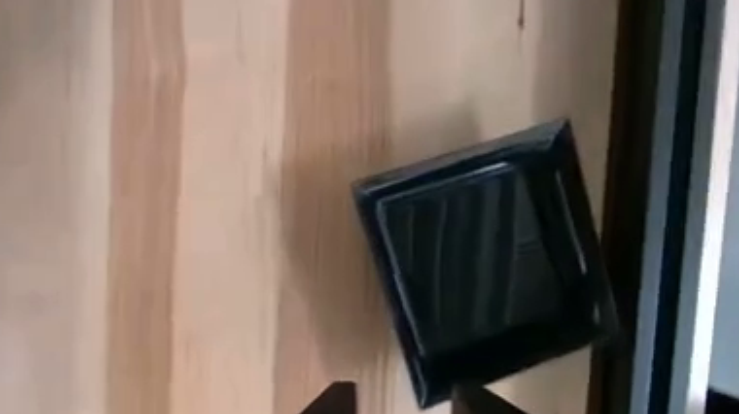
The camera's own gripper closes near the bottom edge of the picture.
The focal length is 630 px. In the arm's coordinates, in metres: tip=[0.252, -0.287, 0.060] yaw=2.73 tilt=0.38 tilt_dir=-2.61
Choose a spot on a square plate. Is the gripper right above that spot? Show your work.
Square plate: pixel (491, 261)
Spot straight below the gripper: (334, 352)
Gap right in the picture ~ 0.044 m
Gap up in the picture ~ 0.025 m
Picture right, in the arm's axes = (cos(yaw), sin(yaw)) = (cos(2.73), sin(2.73)) = (-0.916, 0.400)
Picture up, in the arm's axes = (-sin(yaw), cos(yaw)) = (-0.400, -0.916)
Move = gap right * picture right + gap up * picture up = 0.044 * (-0.916, 0.400) + 0.025 * (-0.400, -0.916) = (-0.050, -0.005) m
New position = tip + move = (0.252, -0.287) + (-0.050, -0.005) = (0.202, -0.292) m
Length of the move = sqrt((-0.050)**2 + (-0.005)**2) = 0.050 m
Lined up (within 0.02 m)? 0.050 >= 0.02, so no
